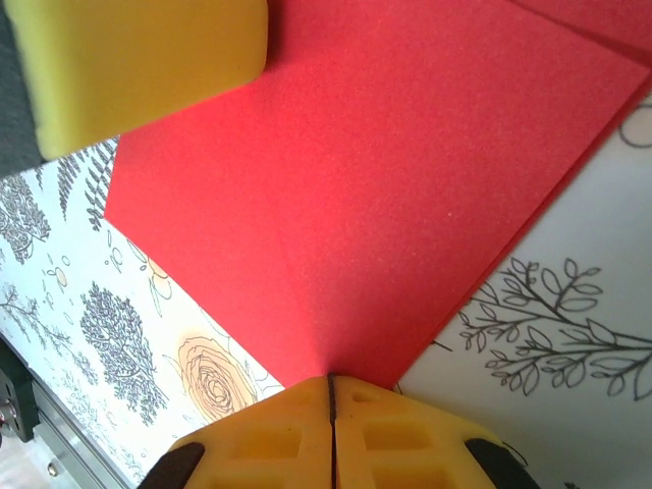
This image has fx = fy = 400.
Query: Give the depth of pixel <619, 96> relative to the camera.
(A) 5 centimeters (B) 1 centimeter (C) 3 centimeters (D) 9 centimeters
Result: (A) 5 centimeters
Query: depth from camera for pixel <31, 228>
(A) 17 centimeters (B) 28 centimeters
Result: (A) 17 centimeters
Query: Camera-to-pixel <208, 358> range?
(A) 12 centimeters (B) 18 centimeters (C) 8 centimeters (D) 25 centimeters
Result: (A) 12 centimeters
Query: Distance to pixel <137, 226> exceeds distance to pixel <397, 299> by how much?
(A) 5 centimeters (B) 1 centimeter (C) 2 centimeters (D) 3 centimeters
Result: (A) 5 centimeters
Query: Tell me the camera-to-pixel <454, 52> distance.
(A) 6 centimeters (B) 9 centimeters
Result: (A) 6 centimeters
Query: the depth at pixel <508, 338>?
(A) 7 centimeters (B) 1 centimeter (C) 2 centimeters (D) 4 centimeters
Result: (A) 7 centimeters
